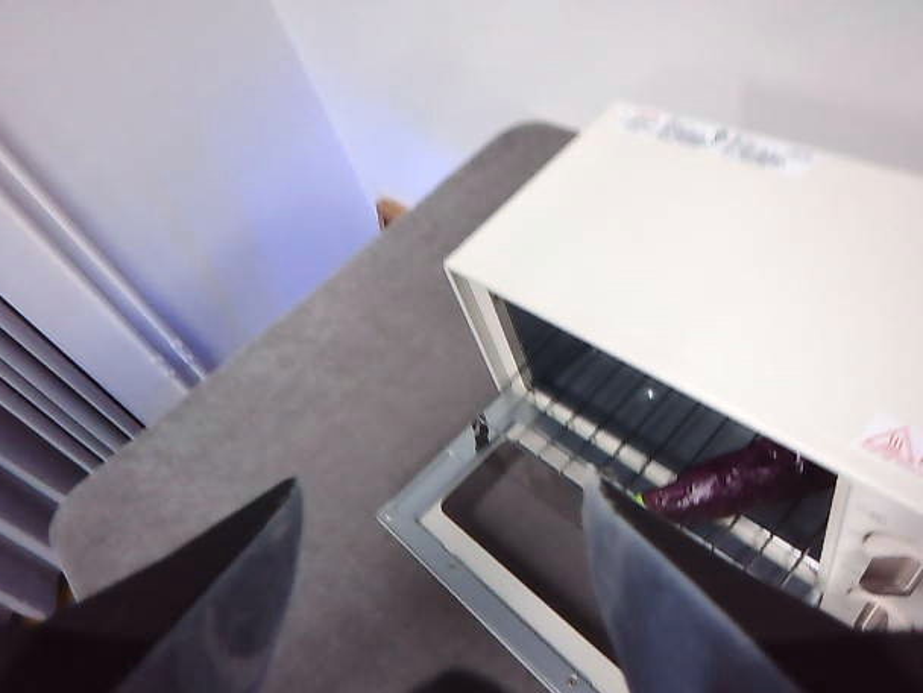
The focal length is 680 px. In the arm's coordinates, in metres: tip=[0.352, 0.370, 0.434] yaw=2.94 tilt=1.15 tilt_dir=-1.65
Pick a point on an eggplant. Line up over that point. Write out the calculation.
Eggplant: at (732, 482)
Spot straight below the gripper: below the picture
Offset right in the picture ≈ 0.111 m
Offset up in the picture ≈ 0.166 m
Picture right, in the arm's axes = (cos(yaw), sin(yaw)) = (cos(2.94), sin(2.94)) = (-0.980, 0.200)
Picture up, in the arm's axes = (-sin(yaw), cos(yaw)) = (-0.200, -0.980)
Move = offset right × picture right + offset up × picture up = 0.111 × (-0.980, 0.200) + 0.166 × (-0.200, -0.980) = (-0.142, -0.140) m
Target = tip + move = (0.352, 0.370) + (-0.142, -0.140) = (0.210, 0.230) m
Length of the move = √((-0.142)² + (-0.140)²) = 0.199 m
Lined up before the move (within 0.02 m)? 0.199 ≥ 0.02, so no
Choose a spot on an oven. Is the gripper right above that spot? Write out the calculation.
Oven: at (699, 287)
Spot straight below the gripper: below the picture
Offset right in the picture ≈ 0.107 m
Offset up in the picture ≈ 0.243 m
Picture right, in the arm's axes = (cos(yaw), sin(yaw)) = (cos(2.94), sin(2.94)) = (-0.980, 0.200)
Picture up, in the arm's axes = (-sin(yaw), cos(yaw)) = (-0.200, -0.980)
Move = offset right × picture right + offset up × picture up = 0.107 × (-0.980, 0.200) + 0.243 × (-0.200, -0.980) = (-0.153, -0.217) m
Target = tip + move = (0.352, 0.370) + (-0.153, -0.217) = (0.199, 0.153) m
Length of the move = √((-0.153)² + (-0.217)²) = 0.266 m
Lined up (within 0.02 m)? 0.266 ≥ 0.02, so no
